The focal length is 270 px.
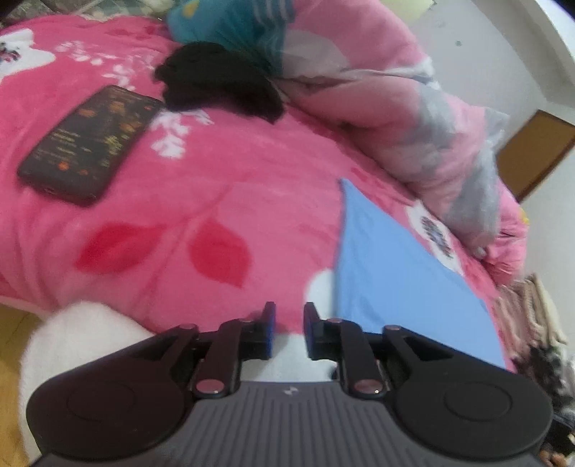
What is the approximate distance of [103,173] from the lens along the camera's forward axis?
0.145 m

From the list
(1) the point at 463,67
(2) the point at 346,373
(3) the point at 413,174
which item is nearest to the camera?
(2) the point at 346,373

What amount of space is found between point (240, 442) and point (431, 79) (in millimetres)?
683

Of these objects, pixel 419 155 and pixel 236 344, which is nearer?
pixel 236 344

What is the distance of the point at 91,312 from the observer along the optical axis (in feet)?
0.371

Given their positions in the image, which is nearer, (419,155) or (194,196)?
(194,196)

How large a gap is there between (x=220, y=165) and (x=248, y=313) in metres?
0.137

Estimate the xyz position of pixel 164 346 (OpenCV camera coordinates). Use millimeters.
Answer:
(-42, 34, 80)

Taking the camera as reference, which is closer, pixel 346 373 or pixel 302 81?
pixel 346 373

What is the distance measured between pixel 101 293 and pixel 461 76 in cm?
299.5

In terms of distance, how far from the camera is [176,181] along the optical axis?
0.184 metres

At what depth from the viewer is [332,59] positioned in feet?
1.321

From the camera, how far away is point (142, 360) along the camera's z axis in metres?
0.066

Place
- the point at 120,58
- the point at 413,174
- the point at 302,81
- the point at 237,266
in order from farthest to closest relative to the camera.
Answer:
the point at 413,174 → the point at 302,81 → the point at 120,58 → the point at 237,266

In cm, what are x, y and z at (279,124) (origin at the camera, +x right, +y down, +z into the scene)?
(-1.6, -19.9, 41.0)

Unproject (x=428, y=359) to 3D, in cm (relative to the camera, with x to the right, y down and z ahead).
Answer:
(4.5, 3.6, 7.2)

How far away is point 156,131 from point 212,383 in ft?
0.735

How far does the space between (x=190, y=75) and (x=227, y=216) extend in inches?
8.03

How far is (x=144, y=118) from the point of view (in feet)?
0.660

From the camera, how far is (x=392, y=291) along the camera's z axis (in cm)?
27.9

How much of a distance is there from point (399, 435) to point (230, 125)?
12.59 inches

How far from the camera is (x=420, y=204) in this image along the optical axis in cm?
65.2

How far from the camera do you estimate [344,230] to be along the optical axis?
0.298 m
